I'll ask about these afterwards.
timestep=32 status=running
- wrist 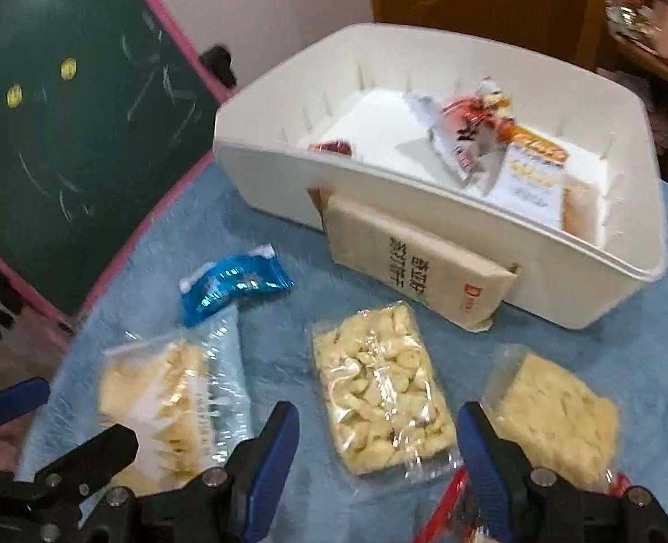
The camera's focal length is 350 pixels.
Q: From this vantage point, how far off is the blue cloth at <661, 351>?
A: 16.2 centimeters
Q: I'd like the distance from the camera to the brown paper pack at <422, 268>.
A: 19.4 centimeters
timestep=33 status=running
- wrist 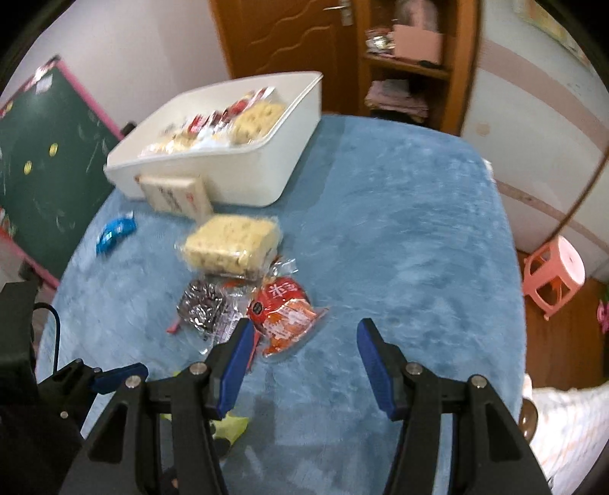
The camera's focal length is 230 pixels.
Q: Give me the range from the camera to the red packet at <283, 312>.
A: 15.9 centimeters
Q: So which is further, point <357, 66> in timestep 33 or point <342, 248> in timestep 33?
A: point <357, 66> in timestep 33
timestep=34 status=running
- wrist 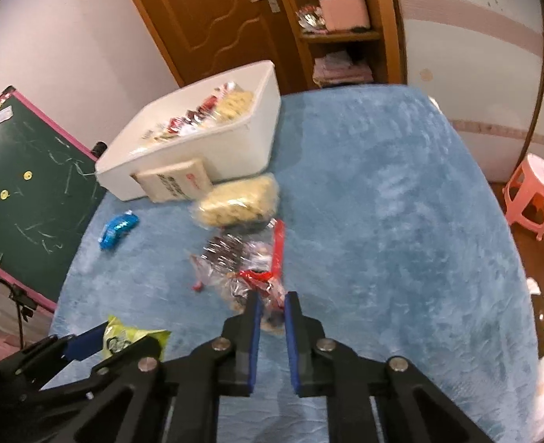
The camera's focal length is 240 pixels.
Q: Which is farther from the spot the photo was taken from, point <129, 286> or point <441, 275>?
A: point <129, 286>
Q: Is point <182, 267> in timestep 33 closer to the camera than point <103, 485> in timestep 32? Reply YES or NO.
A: NO
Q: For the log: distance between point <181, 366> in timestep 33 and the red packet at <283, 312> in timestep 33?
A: 11.3 centimeters
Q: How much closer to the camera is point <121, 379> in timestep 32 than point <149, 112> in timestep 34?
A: 26.4 centimeters
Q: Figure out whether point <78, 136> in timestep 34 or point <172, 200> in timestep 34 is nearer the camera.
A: point <172, 200> in timestep 34
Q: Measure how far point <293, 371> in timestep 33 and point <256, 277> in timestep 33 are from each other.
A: 7.8 centimeters
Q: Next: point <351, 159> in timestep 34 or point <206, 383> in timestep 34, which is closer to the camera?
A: point <206, 383> in timestep 34
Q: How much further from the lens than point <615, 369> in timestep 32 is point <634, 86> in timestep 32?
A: 50.0 centimeters
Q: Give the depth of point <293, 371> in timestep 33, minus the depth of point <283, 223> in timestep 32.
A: -12.2 centimeters
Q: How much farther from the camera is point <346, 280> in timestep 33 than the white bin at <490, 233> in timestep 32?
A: 3.6 centimeters
